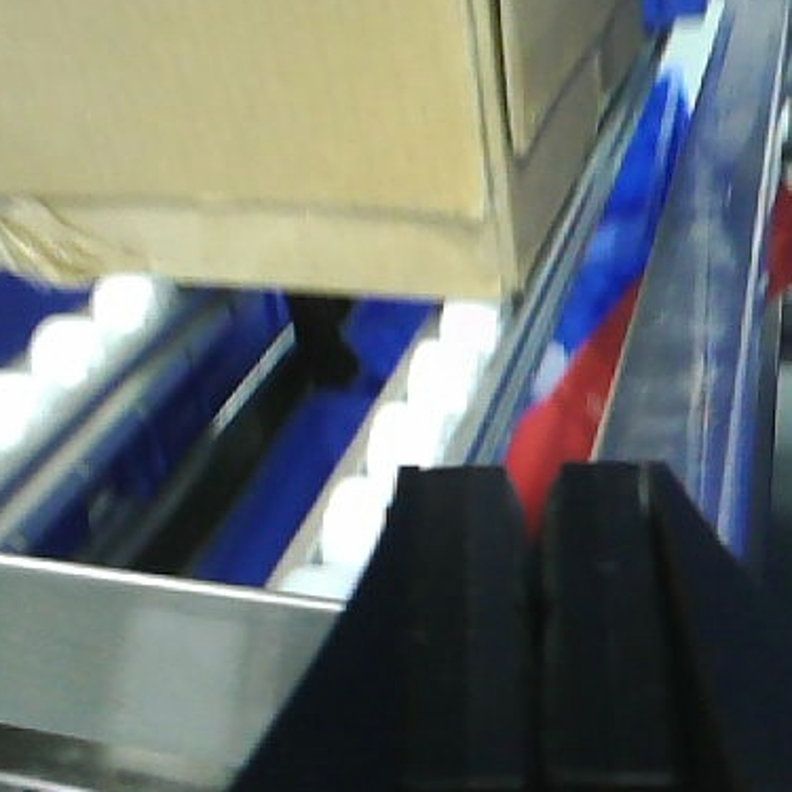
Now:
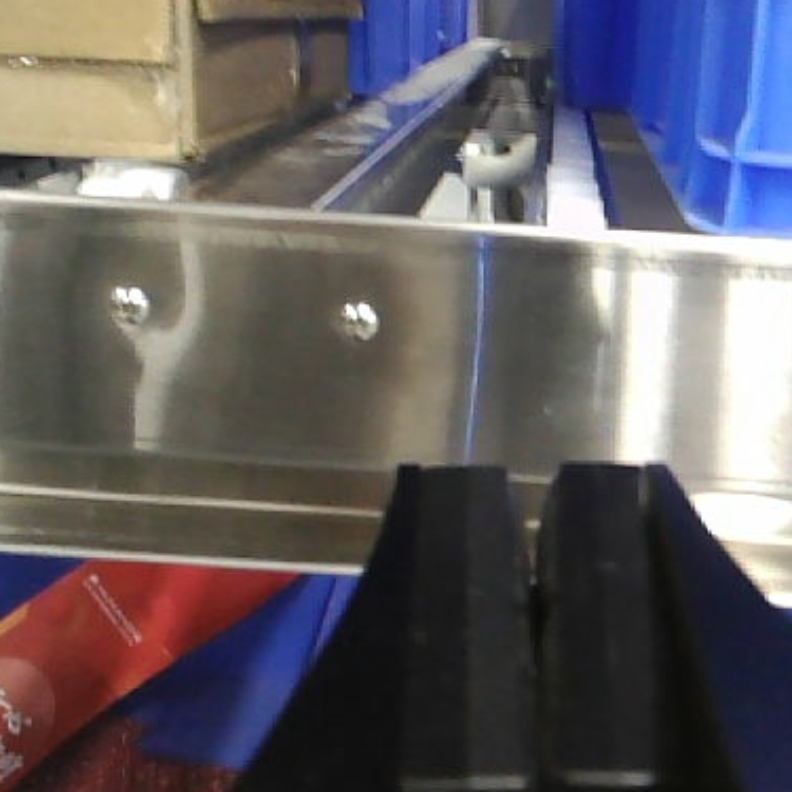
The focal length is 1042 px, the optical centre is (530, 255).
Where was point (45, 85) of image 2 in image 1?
[361, 231]
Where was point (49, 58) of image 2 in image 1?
[362, 207]
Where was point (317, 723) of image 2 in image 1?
on the gripper
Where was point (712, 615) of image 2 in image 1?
on the gripper
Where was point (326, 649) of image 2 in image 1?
on the gripper
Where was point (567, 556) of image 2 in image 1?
on the gripper
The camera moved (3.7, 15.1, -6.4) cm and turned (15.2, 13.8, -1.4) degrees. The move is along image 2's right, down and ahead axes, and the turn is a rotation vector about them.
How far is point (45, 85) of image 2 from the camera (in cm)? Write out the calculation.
Match in image 1: (361, 231)
Lens distortion: small
Without the rotation = (361, 231) rotated by (-15.2, -13.8, 1.4) degrees = (73, 515)
Disparity in y = 515 − 85 = 430 px
Pixels from centre = 515 − 255 = 260 px
Depth = (focal length × move down − pixels from centre × move ahead) ÷ disparity = (1042 × 15.1 − 260 × (-6.4)) ÷ 430 = (15734.2 − (-1664)) ÷ 430 = 17398.2 ÷ 430 = 40.5 cm
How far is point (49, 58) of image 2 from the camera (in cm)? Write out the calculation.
Match in image 1: (362, 207)
Lens distortion: small
Without the rotation = (362, 207) rotated by (-15.2, -13.8, 1.4) degrees = (77, 488)
Disparity in y = 488 − 58 = 430 px
Pixels from centre = 488 − 255 = 233 px
Depth = (focal length × move down − pixels from centre × move ahead) ÷ disparity = (1042 × 15.1 − 233 × (-6.4)) ÷ 430 = (15734.2 − (-1491.2)) ÷ 430 = 17225.4 ÷ 430 = 40.1 cm
